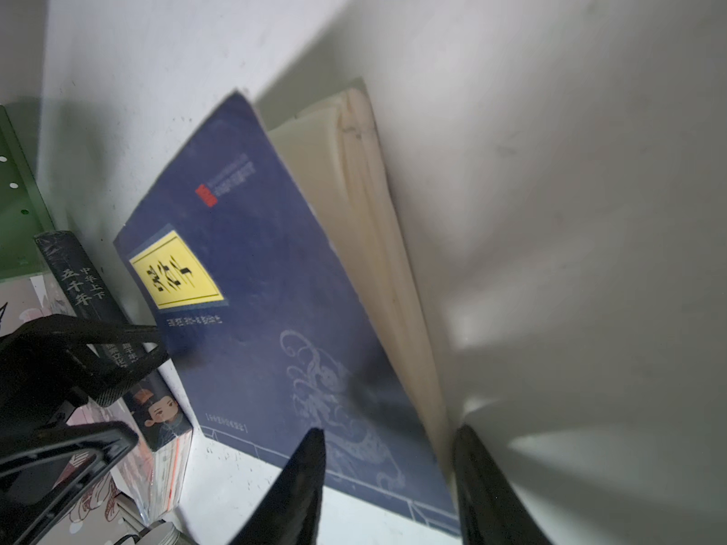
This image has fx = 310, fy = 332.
Which is nearer in depth, the spot at column 498, row 20 or the spot at column 285, row 247?
=> the spot at column 498, row 20
Which is nearer in depth, the spot at column 65, row 302 or the spot at column 696, row 410?
=> the spot at column 696, row 410
What distance is there between the spot at column 65, row 302 and the spot at column 467, row 70? (Unit: meters)
=> 0.376 meters
What distance separates the spot at column 590, row 468 from the camera? (Unit: meters)
=> 0.072 meters
